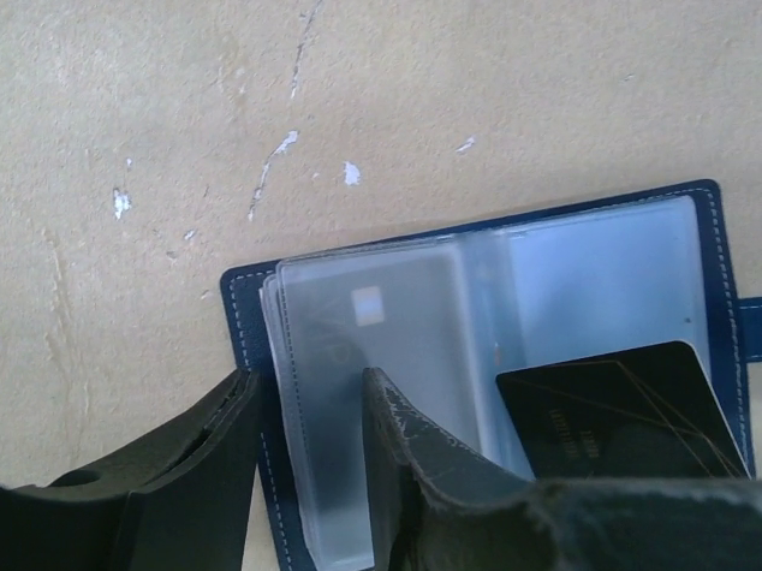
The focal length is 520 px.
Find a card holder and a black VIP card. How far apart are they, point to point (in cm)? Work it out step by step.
Card holder: pixel (596, 315), depth ≈ 15.5 cm
Black VIP card: pixel (614, 414), depth ≈ 13.3 cm
Offset across the image ≈ 2.5 cm
Depth offset = 15.5 − 13.3 = 2.2 cm
Total distance = √(offset across the image² + depth offset²) = √(2.5² + 2.2²) = 3.3 cm
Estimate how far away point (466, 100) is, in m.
0.16
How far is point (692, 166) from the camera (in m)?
0.16
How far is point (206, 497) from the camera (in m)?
0.08
